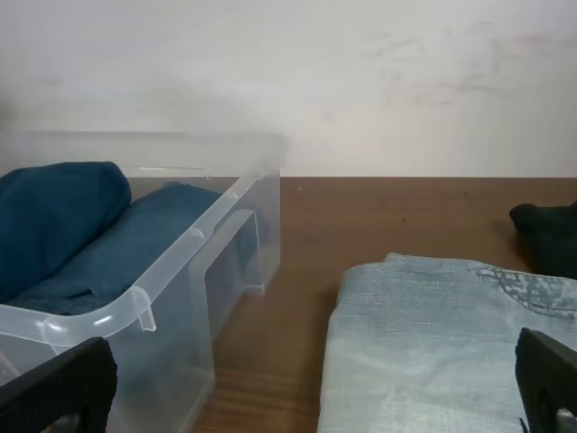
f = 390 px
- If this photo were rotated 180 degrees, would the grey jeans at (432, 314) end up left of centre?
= yes
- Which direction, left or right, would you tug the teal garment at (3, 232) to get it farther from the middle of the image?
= left
